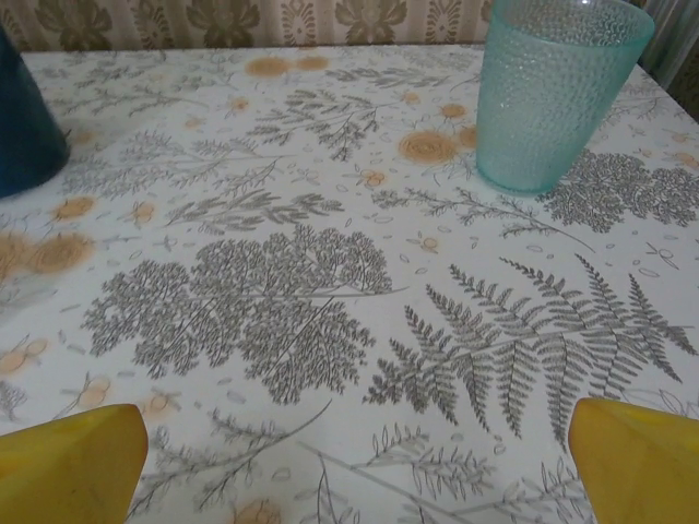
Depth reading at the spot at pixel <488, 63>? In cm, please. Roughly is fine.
23 cm
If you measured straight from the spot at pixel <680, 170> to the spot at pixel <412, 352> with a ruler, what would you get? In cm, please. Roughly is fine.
24 cm
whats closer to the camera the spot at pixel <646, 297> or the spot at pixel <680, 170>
the spot at pixel <646, 297>
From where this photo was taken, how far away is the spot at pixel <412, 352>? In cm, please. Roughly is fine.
20 cm
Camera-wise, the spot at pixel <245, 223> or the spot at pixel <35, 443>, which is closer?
the spot at pixel <35, 443>
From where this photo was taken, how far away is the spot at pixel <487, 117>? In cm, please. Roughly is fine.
24 cm
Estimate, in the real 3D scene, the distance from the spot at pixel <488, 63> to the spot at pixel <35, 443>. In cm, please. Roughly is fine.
25 cm
